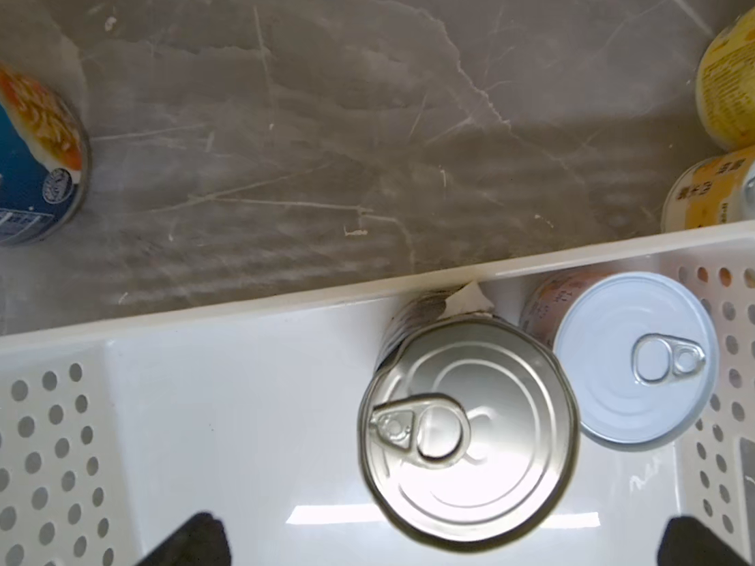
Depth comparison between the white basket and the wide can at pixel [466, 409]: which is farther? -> white basket
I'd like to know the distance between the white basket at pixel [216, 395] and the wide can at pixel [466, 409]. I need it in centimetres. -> 16.4
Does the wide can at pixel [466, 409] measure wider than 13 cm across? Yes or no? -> No
